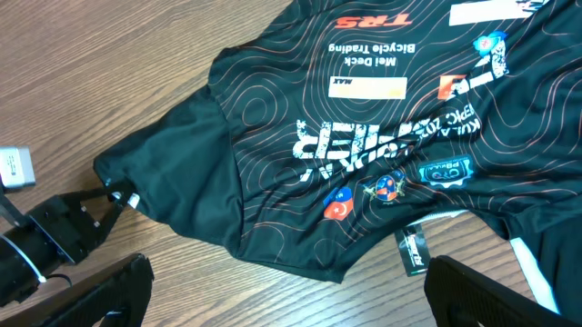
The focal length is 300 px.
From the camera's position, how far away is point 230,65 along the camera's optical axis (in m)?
0.371

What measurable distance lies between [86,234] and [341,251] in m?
0.260

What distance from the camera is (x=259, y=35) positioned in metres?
0.379

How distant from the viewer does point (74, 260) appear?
0.263 meters

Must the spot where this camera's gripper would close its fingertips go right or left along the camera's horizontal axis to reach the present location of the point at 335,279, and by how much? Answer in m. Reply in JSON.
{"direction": "right", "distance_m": 0.052}

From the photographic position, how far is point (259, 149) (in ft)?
1.186

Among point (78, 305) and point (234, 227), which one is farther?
point (234, 227)

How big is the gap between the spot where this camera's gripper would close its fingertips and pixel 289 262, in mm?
257

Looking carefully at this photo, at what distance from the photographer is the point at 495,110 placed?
305 millimetres

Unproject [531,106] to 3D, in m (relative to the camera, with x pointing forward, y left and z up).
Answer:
(0.294, -0.244, 0.056)

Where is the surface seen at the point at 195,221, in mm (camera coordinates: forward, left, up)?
(363, 115, -73)

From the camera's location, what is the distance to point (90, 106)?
41.1 cm

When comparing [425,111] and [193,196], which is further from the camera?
[193,196]

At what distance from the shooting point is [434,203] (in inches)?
12.18

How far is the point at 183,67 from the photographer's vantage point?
39.3 centimetres

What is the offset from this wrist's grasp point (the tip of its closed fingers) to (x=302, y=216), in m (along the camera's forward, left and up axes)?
(0.248, -0.016, -0.028)

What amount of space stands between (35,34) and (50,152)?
185 mm

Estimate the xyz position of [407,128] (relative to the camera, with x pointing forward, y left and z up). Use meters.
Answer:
(0.329, -0.134, 0.038)

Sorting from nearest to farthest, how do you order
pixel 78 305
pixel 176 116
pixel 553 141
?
1. pixel 78 305
2. pixel 553 141
3. pixel 176 116

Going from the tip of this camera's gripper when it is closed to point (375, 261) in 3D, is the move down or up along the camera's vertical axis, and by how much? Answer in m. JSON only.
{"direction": "down", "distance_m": 0.075}

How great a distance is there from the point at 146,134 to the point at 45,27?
9.84 inches

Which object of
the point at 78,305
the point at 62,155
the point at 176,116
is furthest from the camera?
the point at 62,155

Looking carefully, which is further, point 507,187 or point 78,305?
point 507,187

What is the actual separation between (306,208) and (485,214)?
0.624 ft

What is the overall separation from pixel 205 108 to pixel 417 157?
26.2 cm

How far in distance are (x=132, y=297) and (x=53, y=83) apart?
47.9cm

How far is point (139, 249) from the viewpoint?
374 mm
